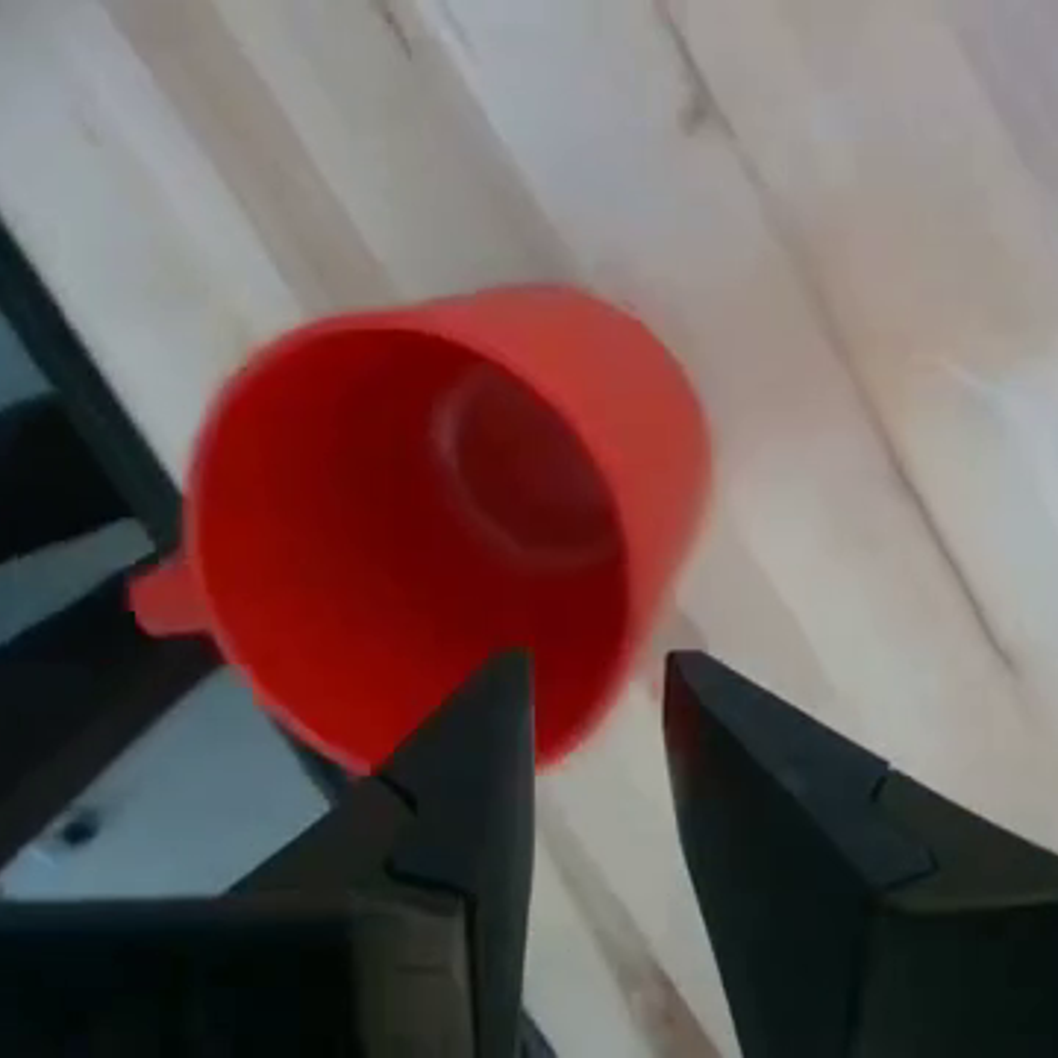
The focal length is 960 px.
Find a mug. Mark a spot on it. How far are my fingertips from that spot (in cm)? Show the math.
Where the fingertips would meet: at (621, 690), depth ≈ 10.9 cm
Mug: at (451, 512), depth ≈ 24.7 cm
Forward = object depth - fingertip depth = 24.7 - 10.9 = 13.8 cm
Right of the fingertips ≈ -3.0 cm
Down from the fingertips ≈ -2.2 cm
Distance = sqrt(forward^2 + right^2 + down^2) = sqrt(13.8^2 + (-3.0)^2 + (-2.2)^2) = 14.3 cm
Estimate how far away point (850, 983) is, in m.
0.06
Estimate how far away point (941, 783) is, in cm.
24.0
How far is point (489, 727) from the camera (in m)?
0.08
